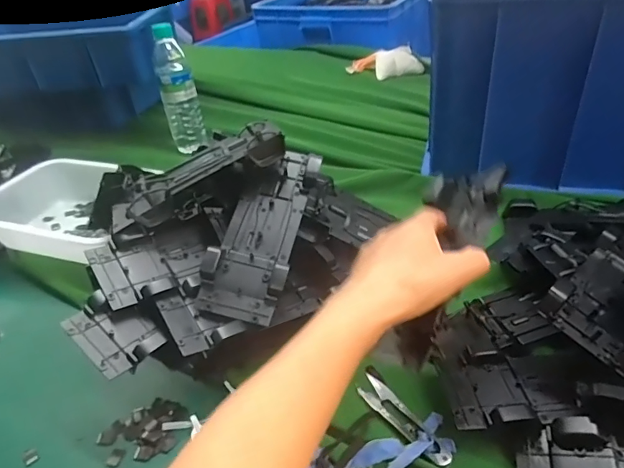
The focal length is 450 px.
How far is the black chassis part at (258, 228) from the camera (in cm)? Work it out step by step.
Opposite edges: (288, 151), (237, 319)
Actual size ≈ 17.4 cm
Apparent size = √((288 − 237)² + (319 − 151)²) = 176 px
Depth = focal length × actual size ÷ apparent size = 450 × 17.4 ÷ 176 = 44.5 cm
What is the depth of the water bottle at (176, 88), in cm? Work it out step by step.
Opposite edges: (160, 23), (194, 153)
Actual size ≈ 24.2 cm
Apparent size = √((194 − 160)² + (153 − 23)²) = 134 px
Depth = focal length × actual size ÷ apparent size = 450 × 24.2 ÷ 134 = 81.3 cm
